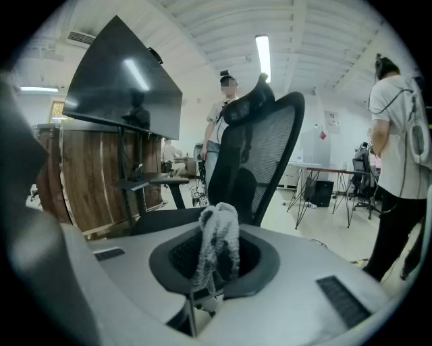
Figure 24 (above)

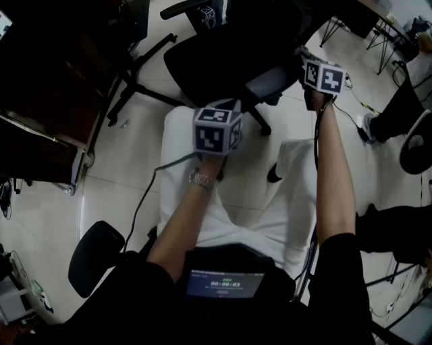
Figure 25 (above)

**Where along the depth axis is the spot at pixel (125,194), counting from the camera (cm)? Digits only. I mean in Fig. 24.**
69.8

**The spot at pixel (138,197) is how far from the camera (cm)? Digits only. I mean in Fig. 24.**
86.6

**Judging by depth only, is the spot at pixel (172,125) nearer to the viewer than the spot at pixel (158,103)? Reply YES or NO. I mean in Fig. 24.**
NO

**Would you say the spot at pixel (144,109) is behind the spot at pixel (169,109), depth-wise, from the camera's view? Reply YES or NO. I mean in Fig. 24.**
NO

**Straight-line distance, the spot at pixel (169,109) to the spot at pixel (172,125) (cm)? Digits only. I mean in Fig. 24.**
18.7

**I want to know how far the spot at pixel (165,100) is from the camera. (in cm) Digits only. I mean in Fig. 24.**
82.0

